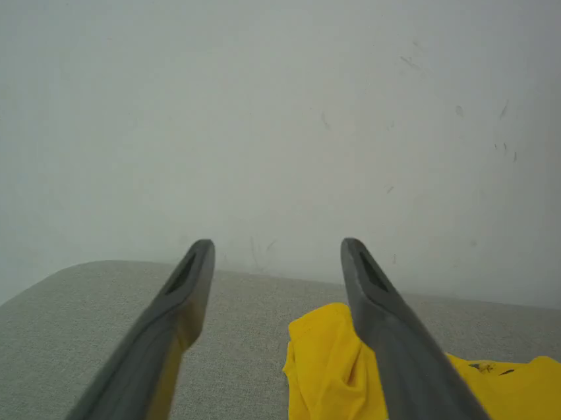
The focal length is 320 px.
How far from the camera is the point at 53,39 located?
1.863 feet

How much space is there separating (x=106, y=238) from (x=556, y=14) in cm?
85.9

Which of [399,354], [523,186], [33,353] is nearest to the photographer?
[399,354]

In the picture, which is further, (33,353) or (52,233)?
(52,233)

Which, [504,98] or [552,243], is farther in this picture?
[552,243]

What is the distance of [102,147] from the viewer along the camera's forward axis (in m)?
0.622

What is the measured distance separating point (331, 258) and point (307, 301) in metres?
0.192

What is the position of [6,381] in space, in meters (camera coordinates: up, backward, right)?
(-0.157, -0.299, -0.250)

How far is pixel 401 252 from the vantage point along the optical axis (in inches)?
22.94

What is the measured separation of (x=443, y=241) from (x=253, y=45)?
45.5cm

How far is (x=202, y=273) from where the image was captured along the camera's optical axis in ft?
0.311

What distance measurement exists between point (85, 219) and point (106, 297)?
12.79 inches

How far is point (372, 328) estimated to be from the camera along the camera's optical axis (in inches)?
3.18

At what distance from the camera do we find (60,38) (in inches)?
22.22

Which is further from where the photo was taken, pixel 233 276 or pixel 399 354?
pixel 233 276

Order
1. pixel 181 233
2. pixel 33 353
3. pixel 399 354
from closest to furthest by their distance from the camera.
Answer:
pixel 399 354, pixel 33 353, pixel 181 233

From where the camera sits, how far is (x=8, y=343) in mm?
350

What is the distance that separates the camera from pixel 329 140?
1.771 feet

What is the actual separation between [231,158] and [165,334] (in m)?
0.524

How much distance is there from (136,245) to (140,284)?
0.236 m

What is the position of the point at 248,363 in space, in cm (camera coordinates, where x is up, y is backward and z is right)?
(-14.7, -31.7, -3.1)

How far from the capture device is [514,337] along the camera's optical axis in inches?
14.58

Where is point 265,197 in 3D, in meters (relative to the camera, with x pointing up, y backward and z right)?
(0.023, -0.595, -0.027)
